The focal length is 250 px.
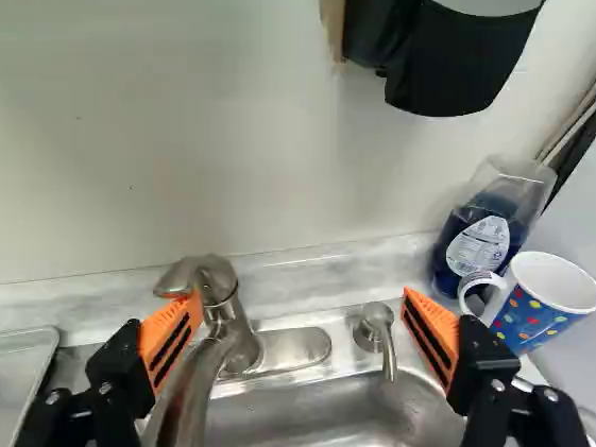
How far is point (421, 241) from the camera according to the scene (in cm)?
39.8

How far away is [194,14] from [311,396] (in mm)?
441

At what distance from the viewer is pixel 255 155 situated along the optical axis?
286 mm

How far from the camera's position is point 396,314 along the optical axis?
40.3 centimetres

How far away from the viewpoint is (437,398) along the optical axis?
317mm

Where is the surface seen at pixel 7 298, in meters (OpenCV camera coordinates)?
(-0.393, 0.102, 0.330)

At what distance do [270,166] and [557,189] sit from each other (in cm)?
35.7

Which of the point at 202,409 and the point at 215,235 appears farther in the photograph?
the point at 215,235

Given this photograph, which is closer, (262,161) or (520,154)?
(262,161)

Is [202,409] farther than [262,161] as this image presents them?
No

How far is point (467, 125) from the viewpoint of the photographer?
0.30 meters

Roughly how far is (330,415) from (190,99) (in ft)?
1.50

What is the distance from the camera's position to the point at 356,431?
397 millimetres

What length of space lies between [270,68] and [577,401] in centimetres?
51.8

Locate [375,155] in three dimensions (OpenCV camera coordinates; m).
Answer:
(0.093, -0.081, 0.309)

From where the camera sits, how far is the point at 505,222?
29.4 cm

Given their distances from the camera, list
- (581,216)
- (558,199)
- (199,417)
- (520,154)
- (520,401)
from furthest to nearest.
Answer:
(520,154) → (558,199) → (581,216) → (199,417) → (520,401)

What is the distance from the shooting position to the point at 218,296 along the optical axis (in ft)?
0.79

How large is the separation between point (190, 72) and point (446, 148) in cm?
29.4

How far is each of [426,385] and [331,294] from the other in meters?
0.18

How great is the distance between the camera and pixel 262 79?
0.792 ft

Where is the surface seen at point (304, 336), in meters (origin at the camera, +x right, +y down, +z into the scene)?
(0.010, 0.168, 0.370)

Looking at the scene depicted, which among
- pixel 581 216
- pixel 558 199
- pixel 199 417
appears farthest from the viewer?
pixel 558 199
